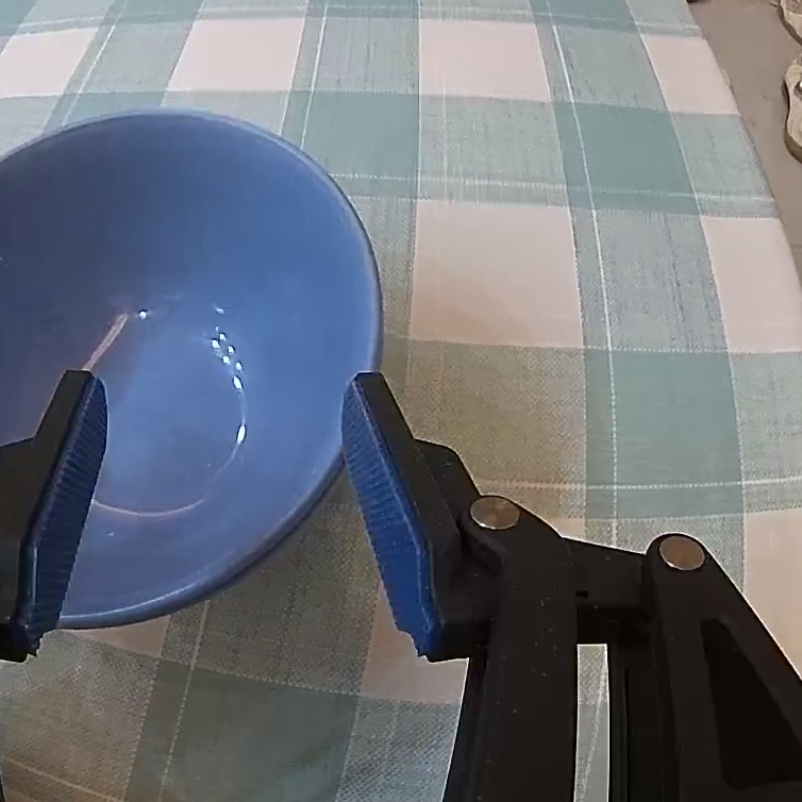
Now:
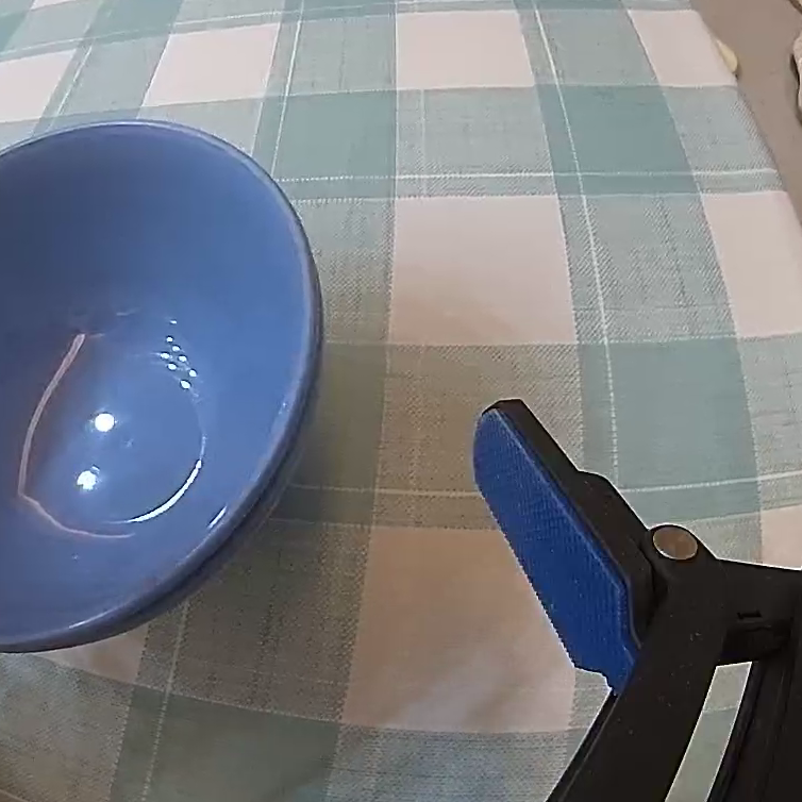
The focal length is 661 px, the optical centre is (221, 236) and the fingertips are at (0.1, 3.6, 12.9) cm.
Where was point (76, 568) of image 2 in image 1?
[117, 546]
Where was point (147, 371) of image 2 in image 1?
[190, 357]
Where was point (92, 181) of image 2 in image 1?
[146, 167]
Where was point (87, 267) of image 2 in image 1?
[135, 252]
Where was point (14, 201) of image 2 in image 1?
[65, 182]
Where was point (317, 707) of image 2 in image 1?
[336, 680]
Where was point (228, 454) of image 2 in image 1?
[274, 443]
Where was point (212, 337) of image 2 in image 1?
[260, 327]
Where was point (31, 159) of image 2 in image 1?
[84, 141]
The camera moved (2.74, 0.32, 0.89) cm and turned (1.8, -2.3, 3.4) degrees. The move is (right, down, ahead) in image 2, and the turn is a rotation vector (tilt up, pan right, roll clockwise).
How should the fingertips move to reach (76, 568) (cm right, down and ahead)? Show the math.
Match in image 1: (117, 546)
Lens distortion: too large to triangulate
Depth by eye ~ 19.6 cm
Right of the camera ~ -4.9 cm
Down from the camera ~ 11.1 cm
From the fingertips = (right, down, depth) - fingertips = (-4.9, 11.1, 19.6) - (0.1, 3.6, 12.9) = (-5.0, 7.5, 6.7) cm
Would the fingertips close on that exact spot? no
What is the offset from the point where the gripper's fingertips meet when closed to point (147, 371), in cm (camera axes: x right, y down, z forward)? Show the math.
Match in image 1: (190, 357)
Lens distortion: small
Without the rotation = (190, 357) rotated by (-1.8, 2.3, -3.4) degrees = (224, 379)
Disparity in x = 224 - 147 = 77 px
Pixels from centre = 224 - 221 = 3 px
Depth = (focal length * move right - pixels from centre * move ahead) / disparity = (661 * 2.74 - 3 * 0.89) / 77 = (1811.14 - 2.67) / 77 = 1808.47 / 77 = 23.5 cm
Right of the camera = (x - centre x) * depth / focal length = (147 - 221) * 23.5 / 661 = -2.6 cm
Down from the camera = (y - centre y) * depth / focal length = (371 - 236) * 23.5 / 661 = 4.8 cm
From the fingertips = (right, down, depth) - fingertips = (-2.6, 4.8, 23.5) - (0.1, 3.6, 12.9) = (-2.7, 1.2, 10.6) cm
Would the fingertips close on that exact spot? no
